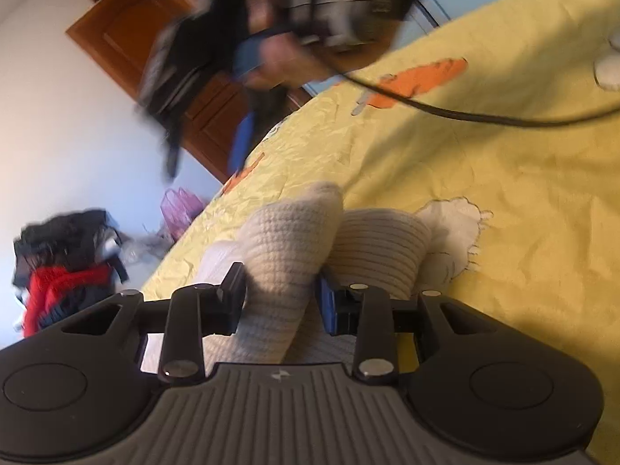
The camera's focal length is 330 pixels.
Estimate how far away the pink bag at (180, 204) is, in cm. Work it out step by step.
True span ≈ 28.3 cm
Opposite edges: (163, 225), (191, 192)
Span in pixels = √((191 − 163)² + (225 − 192)²) = 43 px
Depth = focal length × true span / span in pixels = 330 × 28.3 / 43 = 217.2 cm
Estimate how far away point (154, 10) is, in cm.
225.1
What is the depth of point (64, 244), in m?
1.659
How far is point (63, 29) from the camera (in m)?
2.007
